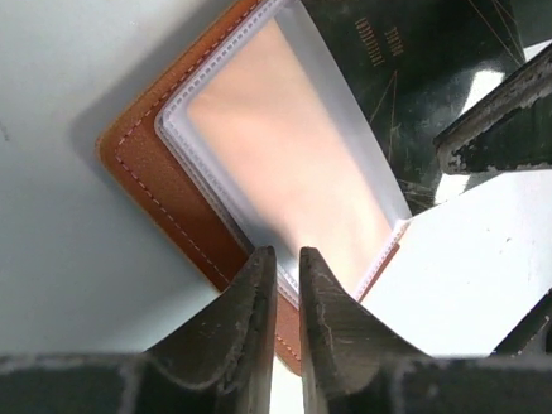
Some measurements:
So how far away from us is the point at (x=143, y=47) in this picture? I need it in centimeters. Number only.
12.4
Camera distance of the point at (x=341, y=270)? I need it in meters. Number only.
0.168
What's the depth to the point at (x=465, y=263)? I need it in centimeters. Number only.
24.6
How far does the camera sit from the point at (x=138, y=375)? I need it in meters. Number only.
0.035
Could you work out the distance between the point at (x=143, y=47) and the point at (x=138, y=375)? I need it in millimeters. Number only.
103
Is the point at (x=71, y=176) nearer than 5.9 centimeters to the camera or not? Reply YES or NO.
NO.
